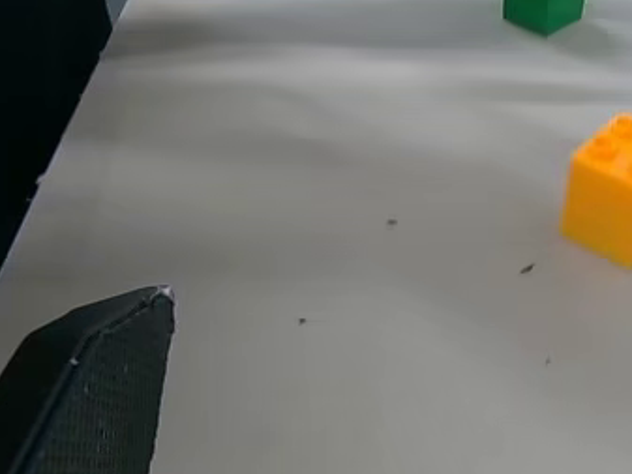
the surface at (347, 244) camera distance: 268 mm
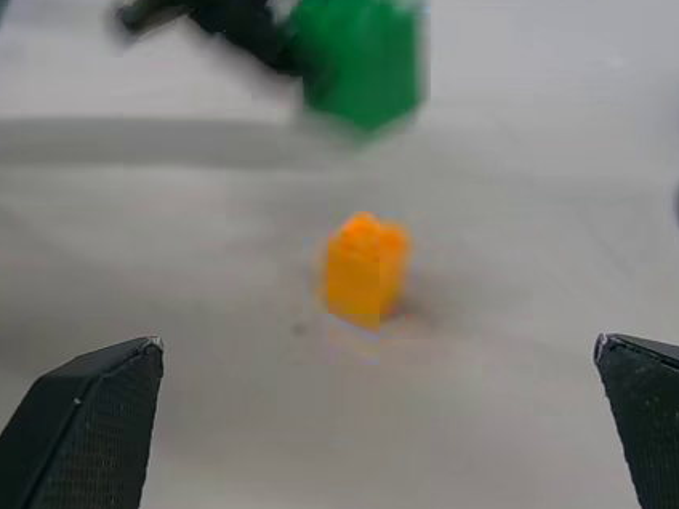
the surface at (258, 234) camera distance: 347 mm
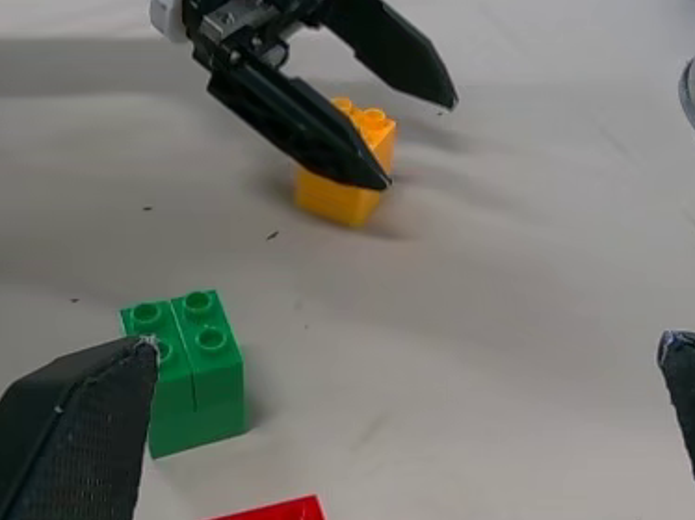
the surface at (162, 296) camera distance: 265 mm
